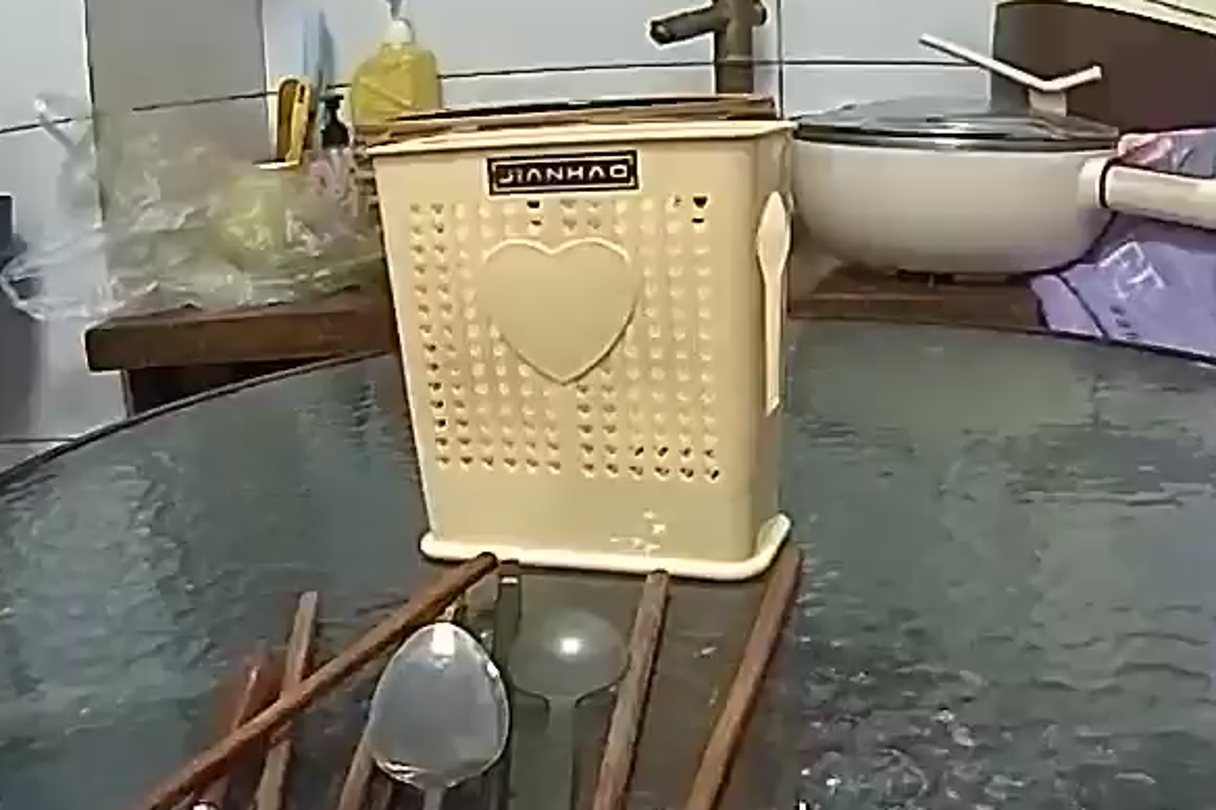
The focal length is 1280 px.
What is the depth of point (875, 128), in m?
0.968
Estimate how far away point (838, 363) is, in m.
0.757
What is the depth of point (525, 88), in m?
1.352
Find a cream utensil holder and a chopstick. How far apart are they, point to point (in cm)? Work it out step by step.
Cream utensil holder: pixel (577, 265), depth ≈ 41.9 cm
Chopstick: pixel (209, 765), depth ≈ 31.7 cm
Offset across the image ≈ 17.6 cm
Depth offset = 41.9 − 31.7 = 10.2 cm
Total distance = √(offset across the image² + depth offset²) = √(17.6² + 10.2²) = 20.3 cm
